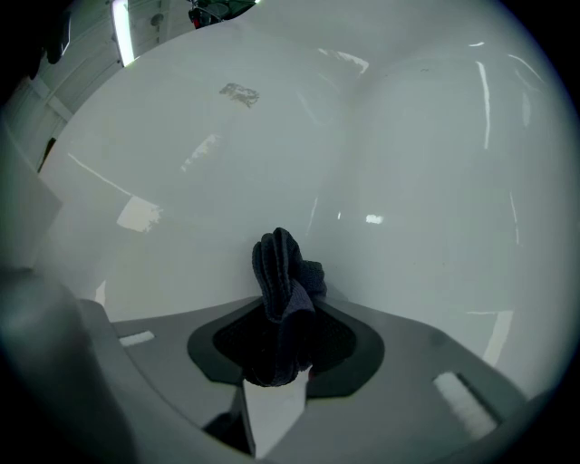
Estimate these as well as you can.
Which is closer: the spot at (308, 303), the spot at (178, 265)?
Answer: the spot at (308, 303)
What's the distance between the dark cloth at (282, 267) and the spot at (260, 130)?
Answer: 18.5 centimeters
Distance from the spot at (200, 157) to the spot at (178, 265)?
Answer: 13.3 centimeters
What's the camera depth reading for the dark cloth at (282, 267)?
Answer: 10.5 centimeters
From where this photo was taken, how far away is the spot at (198, 207)?
Answer: 13.7 centimeters
How far from the camera would you say the spot at (265, 151) is?
Answer: 16.8 centimeters
Quick check: how far is the spot at (198, 207) from the spot at (308, 303)?
Answer: 14.7 centimeters
Estimate the true distance between the spot at (265, 151) and the spot at (198, 189).
Answer: 9.8 centimeters
